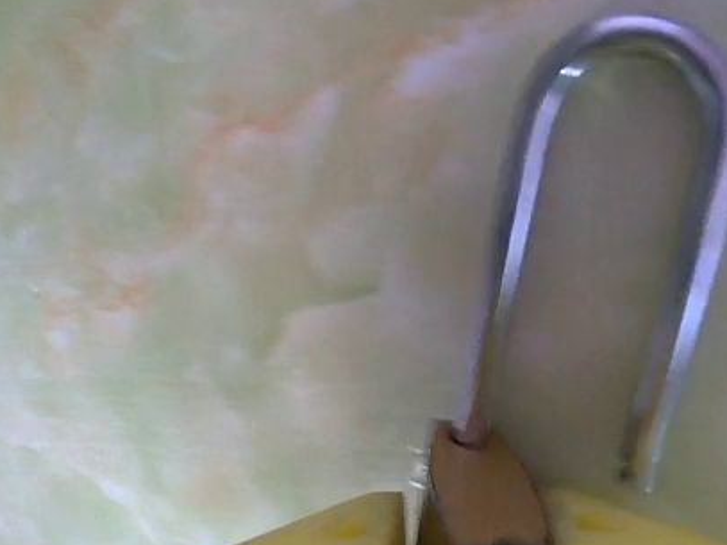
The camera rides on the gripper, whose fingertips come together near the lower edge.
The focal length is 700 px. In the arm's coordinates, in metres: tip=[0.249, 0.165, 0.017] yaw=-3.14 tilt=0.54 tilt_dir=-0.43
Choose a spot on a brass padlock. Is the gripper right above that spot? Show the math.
Brass padlock: pixel (483, 536)
Where the gripper would land: (470, 522)
Offset right in the picture ≈ 0.008 m
Offset up in the picture ≈ 0.008 m (measured parallel to the ground, though from here the point appears below the landing spot)
Picture right, in the arm's axes = (cos(yaw), sin(yaw)) = (cos(-3.14), sin(-3.14)) = (-1.000, -0.002)
Picture up, in the arm's axes = (-sin(yaw), cos(yaw)) = (0.002, -1.000)
Move = offset right × picture right + offset up × picture up = 0.008 × (-1.000, -0.002) + 0.008 × (0.002, -1.000) = (-0.008, -0.008) m
Goal = tip + move = (0.249, 0.165) + (-0.008, -0.008) = (0.241, 0.157) m
Length of the move = √((-0.008)² + (-0.008)²) = 0.011 m
Lined up (within 0.02 m)? 0.011 < 0.02, so yes
